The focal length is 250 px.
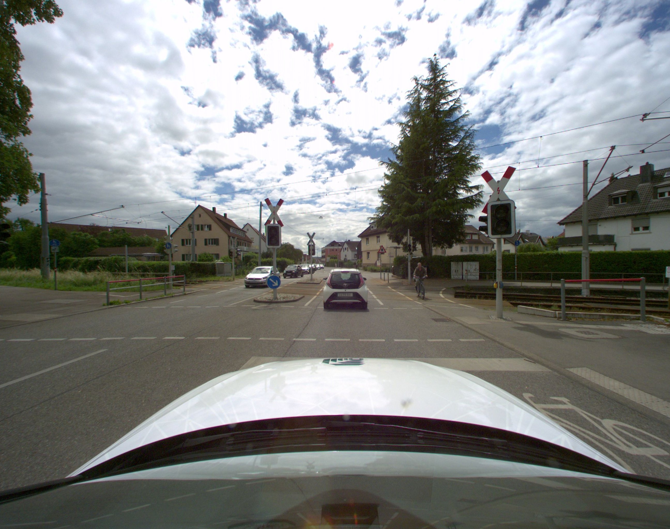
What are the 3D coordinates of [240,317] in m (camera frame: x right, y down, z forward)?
(-3.00, 1.60, 7.54)

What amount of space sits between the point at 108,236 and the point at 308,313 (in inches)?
2743

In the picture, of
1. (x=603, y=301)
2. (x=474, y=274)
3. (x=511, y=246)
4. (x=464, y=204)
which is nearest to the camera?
(x=603, y=301)

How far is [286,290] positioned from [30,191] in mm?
11942

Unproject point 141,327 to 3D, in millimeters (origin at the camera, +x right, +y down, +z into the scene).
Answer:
(-5147, 1651, 6496)

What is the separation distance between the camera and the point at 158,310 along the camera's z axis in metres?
9.01

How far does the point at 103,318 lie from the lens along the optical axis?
7741mm

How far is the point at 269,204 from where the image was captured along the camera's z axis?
35.1 feet

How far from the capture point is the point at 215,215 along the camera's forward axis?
5354 cm

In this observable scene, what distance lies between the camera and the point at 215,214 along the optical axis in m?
54.1

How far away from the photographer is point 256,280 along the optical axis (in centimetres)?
1734

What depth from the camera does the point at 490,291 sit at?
15699 millimetres

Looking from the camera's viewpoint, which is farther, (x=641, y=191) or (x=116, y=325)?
(x=641, y=191)

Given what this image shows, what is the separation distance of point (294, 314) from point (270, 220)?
4.75 metres

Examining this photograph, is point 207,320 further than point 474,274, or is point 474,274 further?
point 474,274

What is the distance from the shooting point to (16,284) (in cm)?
1732

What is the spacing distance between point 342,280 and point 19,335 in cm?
830

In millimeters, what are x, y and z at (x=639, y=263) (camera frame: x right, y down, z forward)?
(18750, 43, 15686)

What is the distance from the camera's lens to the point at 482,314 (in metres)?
7.59

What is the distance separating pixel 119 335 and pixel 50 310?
6044 mm

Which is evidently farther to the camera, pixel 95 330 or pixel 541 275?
pixel 541 275

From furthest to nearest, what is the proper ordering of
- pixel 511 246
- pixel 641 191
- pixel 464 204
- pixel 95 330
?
pixel 511 246 → pixel 641 191 → pixel 464 204 → pixel 95 330

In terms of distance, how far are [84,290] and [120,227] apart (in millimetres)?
68121
